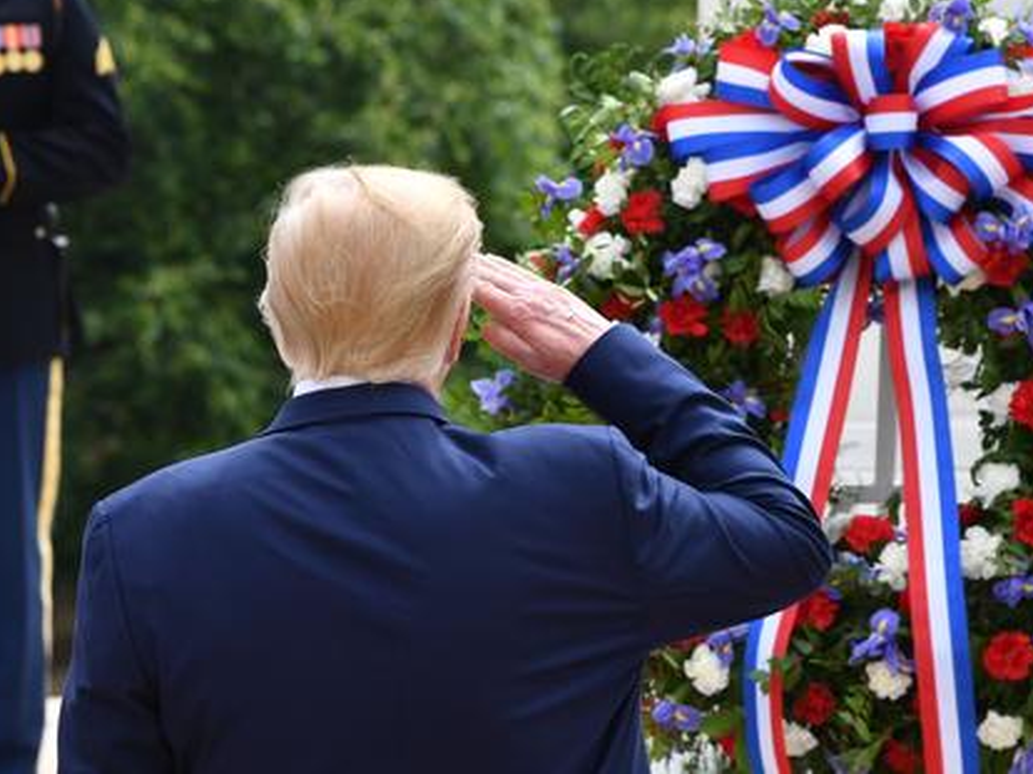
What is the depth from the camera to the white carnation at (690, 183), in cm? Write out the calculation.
Edge pixels: (690, 159), (690, 209)
Real span across the view: about 7.8 cm
Span in the image = 209 - 159 = 50 px
Focal length: about 6330 px
Depth = focal length * real span / span in the image = 6330 * 7.8 / 50 = 987.5 cm
